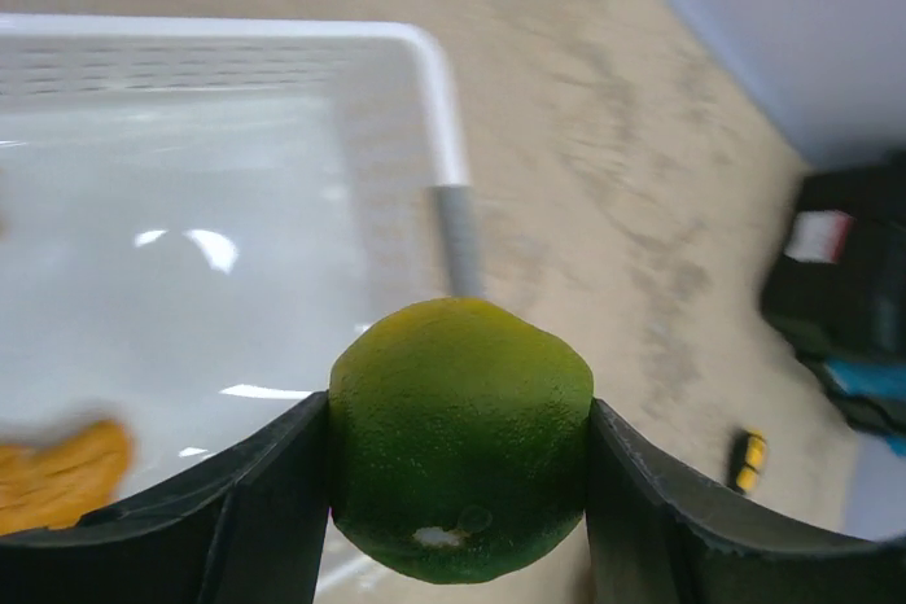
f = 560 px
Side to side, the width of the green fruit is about 2 in.
